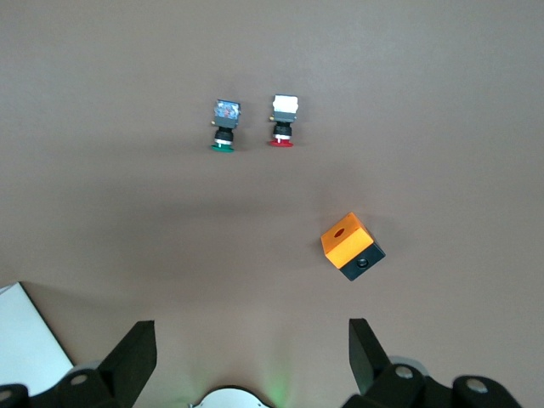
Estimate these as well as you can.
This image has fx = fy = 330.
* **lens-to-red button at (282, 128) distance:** 20.1 in.
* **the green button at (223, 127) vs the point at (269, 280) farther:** The point at (269, 280).
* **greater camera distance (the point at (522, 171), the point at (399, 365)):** The point at (522, 171).
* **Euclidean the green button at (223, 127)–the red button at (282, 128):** 3.6 in.
